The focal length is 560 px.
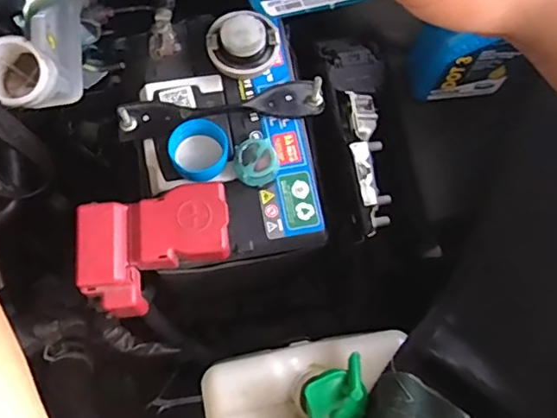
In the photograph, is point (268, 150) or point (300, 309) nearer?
point (268, 150)

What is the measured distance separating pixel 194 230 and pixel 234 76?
13.7cm

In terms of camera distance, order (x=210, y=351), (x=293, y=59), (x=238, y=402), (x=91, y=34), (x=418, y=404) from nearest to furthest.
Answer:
(x=418, y=404) → (x=238, y=402) → (x=293, y=59) → (x=210, y=351) → (x=91, y=34)

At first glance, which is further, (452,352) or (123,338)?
(123,338)

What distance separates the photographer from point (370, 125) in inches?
18.43

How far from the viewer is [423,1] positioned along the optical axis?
0.852 feet

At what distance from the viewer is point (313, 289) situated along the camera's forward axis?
0.565m

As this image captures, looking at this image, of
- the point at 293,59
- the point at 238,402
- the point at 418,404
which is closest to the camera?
the point at 418,404

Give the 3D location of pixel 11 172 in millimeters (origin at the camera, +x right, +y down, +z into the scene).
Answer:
(-234, -32, 484)

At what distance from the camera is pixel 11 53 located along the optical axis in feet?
1.212

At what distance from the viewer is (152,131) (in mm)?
411

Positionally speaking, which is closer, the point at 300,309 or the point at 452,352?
the point at 452,352

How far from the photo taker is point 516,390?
36.9 cm

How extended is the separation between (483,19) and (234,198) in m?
0.200

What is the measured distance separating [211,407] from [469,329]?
18.8cm

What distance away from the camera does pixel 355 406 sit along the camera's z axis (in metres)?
0.368

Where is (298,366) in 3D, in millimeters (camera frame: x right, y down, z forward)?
(14, 112, 402)

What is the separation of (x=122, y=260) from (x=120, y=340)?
16.2 cm

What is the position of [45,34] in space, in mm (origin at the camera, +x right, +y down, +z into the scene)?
(-177, -133, 421)

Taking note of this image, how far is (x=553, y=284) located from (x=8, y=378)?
0.343 m

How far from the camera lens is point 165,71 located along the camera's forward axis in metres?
0.428

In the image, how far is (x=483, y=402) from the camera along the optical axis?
376 millimetres

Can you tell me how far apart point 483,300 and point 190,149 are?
236 mm
